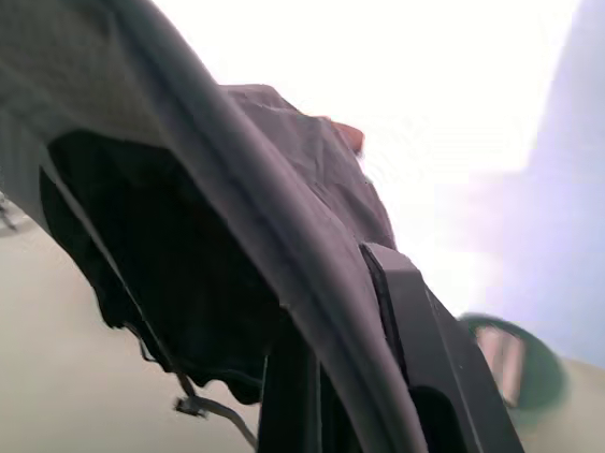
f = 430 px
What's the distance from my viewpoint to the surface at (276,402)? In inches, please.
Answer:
It's about 2.5 inches away.
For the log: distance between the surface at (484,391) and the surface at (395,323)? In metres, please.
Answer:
Best guess: 0.016 metres.
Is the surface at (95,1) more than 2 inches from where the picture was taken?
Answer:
Yes
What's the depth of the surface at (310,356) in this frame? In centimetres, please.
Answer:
It's about 6.7 centimetres away.
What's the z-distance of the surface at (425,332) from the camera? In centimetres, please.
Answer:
Close to 6.8 centimetres.
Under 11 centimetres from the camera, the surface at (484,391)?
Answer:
Yes
